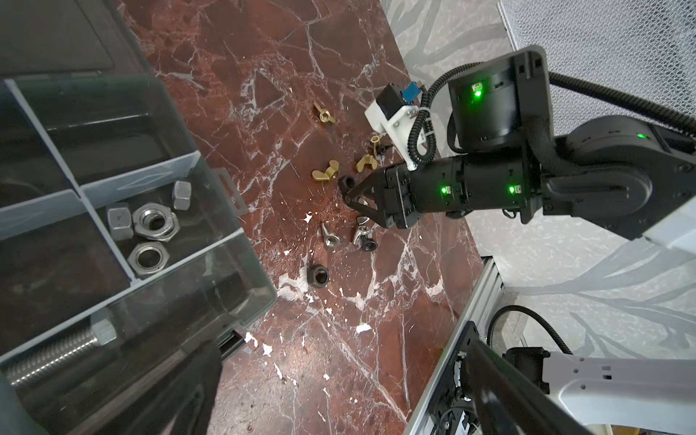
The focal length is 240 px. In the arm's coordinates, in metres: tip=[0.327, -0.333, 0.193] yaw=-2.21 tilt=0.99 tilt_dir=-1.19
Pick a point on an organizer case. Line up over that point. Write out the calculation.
Organizer case: pixel (196, 298)
Spot straight below the gripper: (237, 331)
Error right in the picture ≈ -0.026 m
Error up in the picture ≈ 0.025 m
Picture right, in the arm's axes = (cos(yaw), sin(yaw)) = (cos(-2.21), sin(-2.21)) = (-0.597, -0.803)
Picture up, in the arm's axes = (-sin(yaw), cos(yaw)) = (0.803, -0.597)
Move = error right * picture right + error up * picture up = -0.026 * (-0.597, -0.803) + 0.025 * (0.803, -0.597) = (0.036, 0.006) m
Target = tip + move = (0.327, -0.333) + (0.036, 0.006) = (0.363, -0.327) m
Distance to move = sqrt(0.036^2 + 0.006^2) = 0.036 m
Lined up before moving (within 0.02 m)? 0.036 >= 0.02, so no
